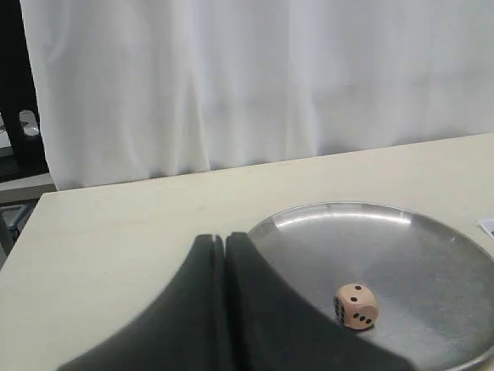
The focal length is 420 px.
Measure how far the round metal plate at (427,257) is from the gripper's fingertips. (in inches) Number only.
15.7
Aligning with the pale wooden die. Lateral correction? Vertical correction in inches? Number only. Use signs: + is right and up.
+4.4, -6.3
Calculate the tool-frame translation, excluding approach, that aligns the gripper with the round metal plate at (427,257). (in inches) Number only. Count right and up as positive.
+8.6, -6.7
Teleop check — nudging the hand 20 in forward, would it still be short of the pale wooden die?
no
